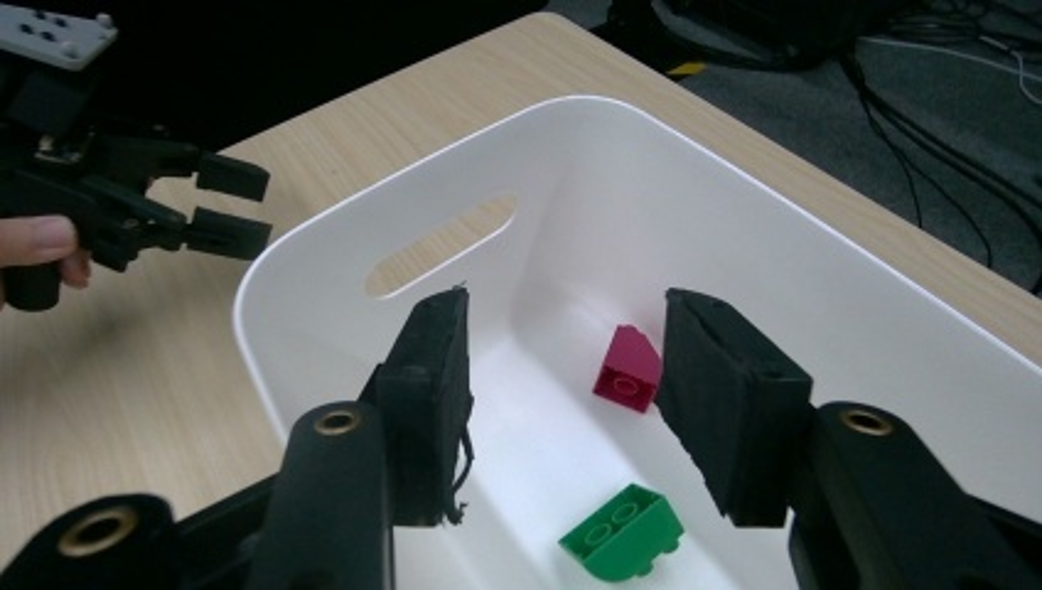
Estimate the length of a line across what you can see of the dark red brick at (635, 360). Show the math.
Actual span ≈ 4.2 cm
Opposite edges: (619, 405), (645, 336)
Span in the image = √((645 - 619)² + (405 - 336)²) = 74 px
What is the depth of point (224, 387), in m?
0.326
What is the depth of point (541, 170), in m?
0.258
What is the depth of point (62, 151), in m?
0.260
